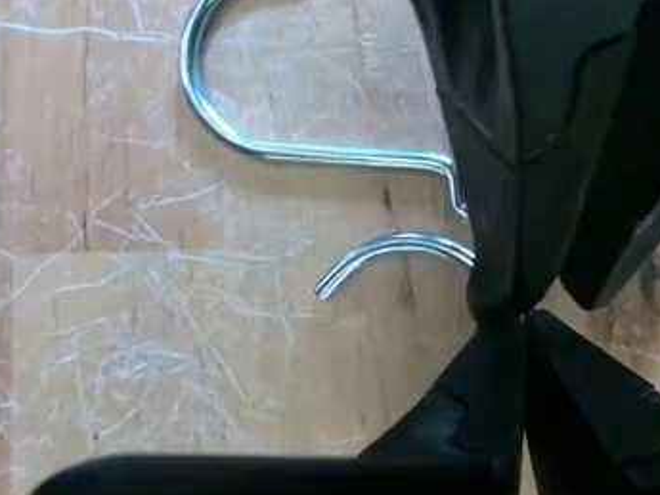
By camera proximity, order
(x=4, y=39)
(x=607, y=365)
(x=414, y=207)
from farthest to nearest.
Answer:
(x=4, y=39), (x=414, y=207), (x=607, y=365)

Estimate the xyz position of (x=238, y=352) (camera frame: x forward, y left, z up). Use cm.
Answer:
(13.2, 1.8, -2.1)

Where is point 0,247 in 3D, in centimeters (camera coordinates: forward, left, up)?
(14.4, 6.8, 0.0)

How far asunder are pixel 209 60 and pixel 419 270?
63 mm

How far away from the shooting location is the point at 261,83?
0.436ft

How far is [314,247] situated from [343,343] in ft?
0.066

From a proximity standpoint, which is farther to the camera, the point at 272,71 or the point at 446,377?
the point at 272,71

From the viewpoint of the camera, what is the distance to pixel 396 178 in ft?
0.412

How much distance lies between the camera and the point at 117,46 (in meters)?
0.140

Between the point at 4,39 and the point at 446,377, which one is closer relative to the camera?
the point at 446,377

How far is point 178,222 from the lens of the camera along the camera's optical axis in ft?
0.445

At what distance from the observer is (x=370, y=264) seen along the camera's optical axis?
0.415ft

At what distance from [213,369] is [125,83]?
63 millimetres

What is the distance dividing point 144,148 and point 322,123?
3.8 centimetres

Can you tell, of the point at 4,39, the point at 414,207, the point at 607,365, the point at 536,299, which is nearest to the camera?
the point at 607,365

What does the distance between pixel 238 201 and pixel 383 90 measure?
0.038 meters

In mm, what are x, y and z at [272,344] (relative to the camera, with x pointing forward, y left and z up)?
(130, 11, -20)

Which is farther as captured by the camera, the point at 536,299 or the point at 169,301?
the point at 169,301

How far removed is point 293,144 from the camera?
13.1 centimetres

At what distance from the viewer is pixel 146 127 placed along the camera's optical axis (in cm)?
13.8

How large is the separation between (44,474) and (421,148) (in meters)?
0.102

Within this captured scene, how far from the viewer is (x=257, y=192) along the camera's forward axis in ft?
0.434

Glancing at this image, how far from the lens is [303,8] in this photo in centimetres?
13.1
